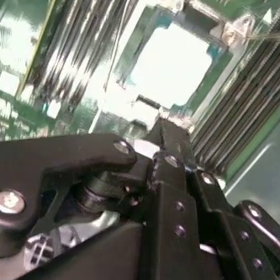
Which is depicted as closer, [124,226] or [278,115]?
[124,226]

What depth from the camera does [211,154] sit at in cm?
26.1

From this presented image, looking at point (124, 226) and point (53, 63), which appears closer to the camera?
point (124, 226)

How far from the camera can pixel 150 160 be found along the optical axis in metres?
0.126

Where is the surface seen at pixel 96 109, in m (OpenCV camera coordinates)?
(-0.032, -0.022, 0.250)

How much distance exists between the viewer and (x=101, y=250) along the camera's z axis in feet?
0.238

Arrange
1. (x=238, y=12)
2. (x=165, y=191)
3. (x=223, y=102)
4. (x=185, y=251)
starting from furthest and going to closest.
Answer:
1. (x=223, y=102)
2. (x=238, y=12)
3. (x=165, y=191)
4. (x=185, y=251)

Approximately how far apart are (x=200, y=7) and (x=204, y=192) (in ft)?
0.450

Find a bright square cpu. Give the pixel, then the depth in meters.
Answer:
(171, 61), 0.222 meters

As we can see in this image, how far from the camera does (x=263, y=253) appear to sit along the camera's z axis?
8.9cm

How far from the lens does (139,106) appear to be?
0.789 feet

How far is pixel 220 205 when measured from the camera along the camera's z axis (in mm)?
112

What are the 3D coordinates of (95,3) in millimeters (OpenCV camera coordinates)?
(-28, -86, 213)

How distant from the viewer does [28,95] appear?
0.224 metres

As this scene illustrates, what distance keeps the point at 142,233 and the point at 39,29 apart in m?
0.184

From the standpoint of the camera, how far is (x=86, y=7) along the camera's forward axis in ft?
0.702

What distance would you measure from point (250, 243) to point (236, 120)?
168 mm
